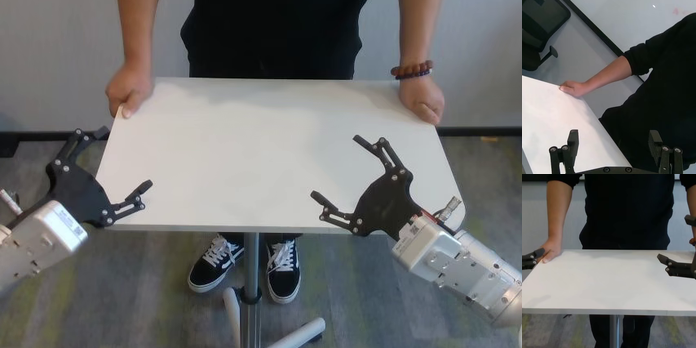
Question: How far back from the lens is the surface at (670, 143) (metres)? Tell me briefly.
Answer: That's 0.59m.

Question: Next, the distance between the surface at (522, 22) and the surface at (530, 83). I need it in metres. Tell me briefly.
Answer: 1.53m

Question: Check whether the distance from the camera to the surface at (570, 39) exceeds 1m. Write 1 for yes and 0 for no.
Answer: 1

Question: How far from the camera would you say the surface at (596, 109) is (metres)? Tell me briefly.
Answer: That's 1.53m.

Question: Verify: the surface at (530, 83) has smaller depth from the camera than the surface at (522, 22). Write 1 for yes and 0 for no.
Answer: 1

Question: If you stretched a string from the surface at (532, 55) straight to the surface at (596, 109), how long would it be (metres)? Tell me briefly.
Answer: Roughly 0.82m in a straight line.

